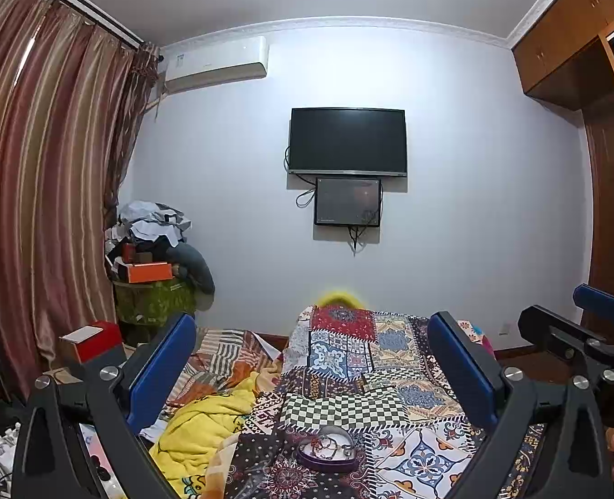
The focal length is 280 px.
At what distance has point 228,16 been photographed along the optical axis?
1.488 meters

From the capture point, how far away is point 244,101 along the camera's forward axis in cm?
173.9

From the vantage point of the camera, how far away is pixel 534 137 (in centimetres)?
143.9

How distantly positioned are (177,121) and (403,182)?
172.0 cm

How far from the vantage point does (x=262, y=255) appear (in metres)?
1.816

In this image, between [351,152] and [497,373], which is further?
[351,152]

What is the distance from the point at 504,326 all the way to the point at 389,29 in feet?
7.745

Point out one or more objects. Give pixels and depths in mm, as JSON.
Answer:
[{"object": "patchwork quilt", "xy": [419, 447], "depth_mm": 386}, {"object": "heart-shaped jewelry box", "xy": [326, 449], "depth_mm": 394}]

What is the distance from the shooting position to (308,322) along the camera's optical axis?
1.013 metres

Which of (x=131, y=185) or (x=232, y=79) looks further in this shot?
(x=131, y=185)

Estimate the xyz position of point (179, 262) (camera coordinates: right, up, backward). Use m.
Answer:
(-0.793, -0.086, -1.609)

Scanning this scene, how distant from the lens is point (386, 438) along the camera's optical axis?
0.419 metres

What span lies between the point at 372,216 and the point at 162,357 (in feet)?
5.268

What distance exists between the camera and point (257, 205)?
5.863 feet

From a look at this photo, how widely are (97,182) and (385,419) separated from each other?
6.588 ft

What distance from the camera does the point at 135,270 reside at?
1.374 m

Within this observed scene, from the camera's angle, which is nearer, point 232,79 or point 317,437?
point 317,437

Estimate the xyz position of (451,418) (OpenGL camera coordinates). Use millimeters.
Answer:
(292, -350, -437)
